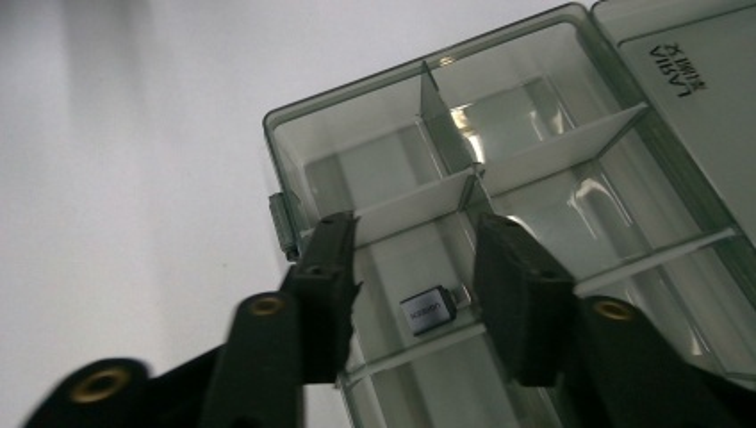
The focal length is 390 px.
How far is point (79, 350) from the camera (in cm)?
17.1
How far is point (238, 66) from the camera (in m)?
0.206
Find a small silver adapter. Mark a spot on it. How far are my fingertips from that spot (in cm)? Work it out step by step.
Where the fingertips would meet: at (408, 236), depth ≈ 11.2 cm
Small silver adapter: at (428, 312), depth ≈ 15.2 cm
Ahead = object depth - fingertip depth = 15.2 - 11.2 = 4.0 cm
Right of the fingertips ≈ 1.1 cm
Down from the fingertips ≈ 3.2 cm
Total distance = sqrt(ahead^2 + right^2 + down^2) = sqrt(4.0^2 + 1.1^2 + 3.2^2) = 5.2 cm
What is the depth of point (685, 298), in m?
0.147
